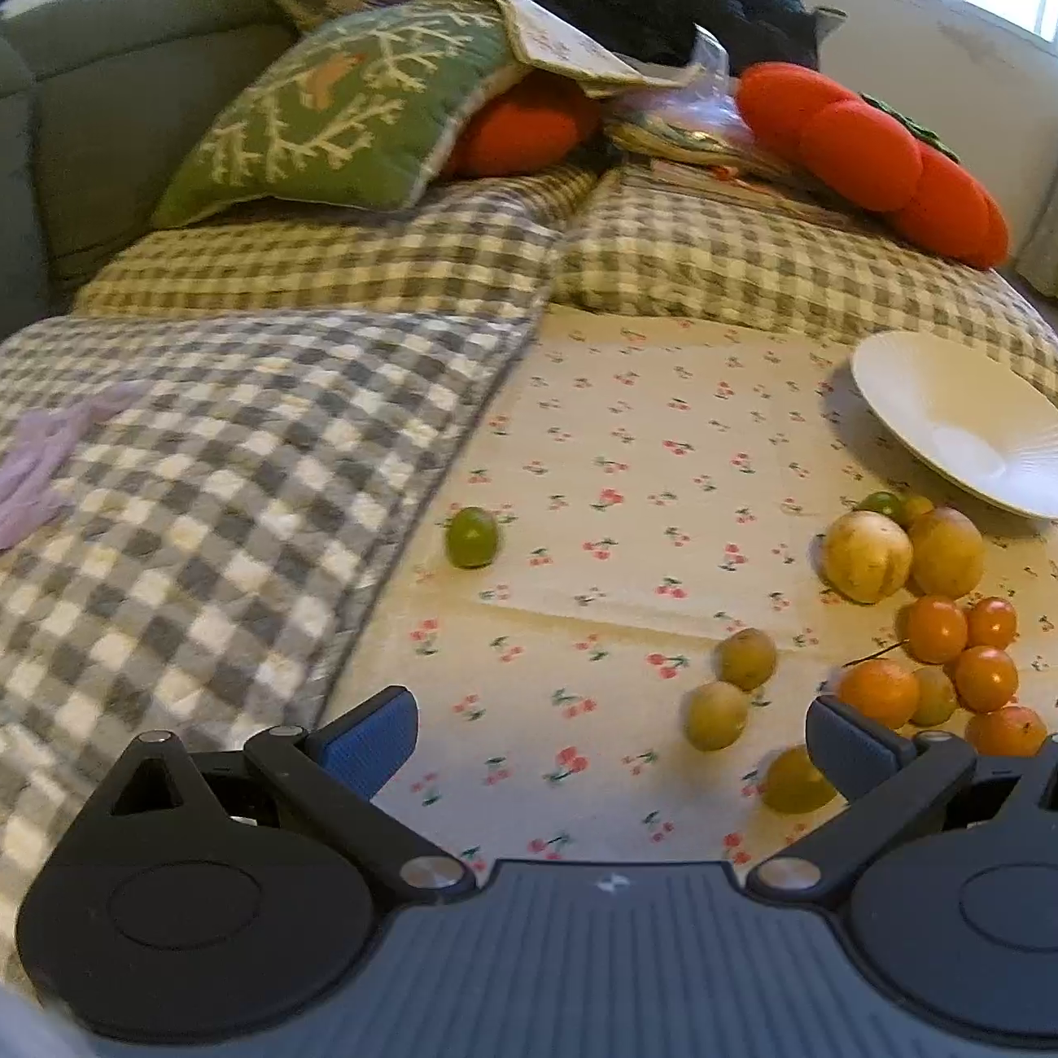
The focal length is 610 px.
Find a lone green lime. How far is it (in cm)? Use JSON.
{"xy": [472, 538], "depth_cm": 28.9}
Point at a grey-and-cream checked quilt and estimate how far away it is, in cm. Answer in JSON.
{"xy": [224, 505], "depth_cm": 22.9}
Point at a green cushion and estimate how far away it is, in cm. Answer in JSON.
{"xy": [338, 115], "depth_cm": 37.4}
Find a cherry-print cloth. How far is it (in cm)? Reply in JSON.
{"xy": [631, 489], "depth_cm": 34.7}
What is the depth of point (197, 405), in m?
0.26
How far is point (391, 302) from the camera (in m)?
0.41
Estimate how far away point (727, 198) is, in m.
0.54
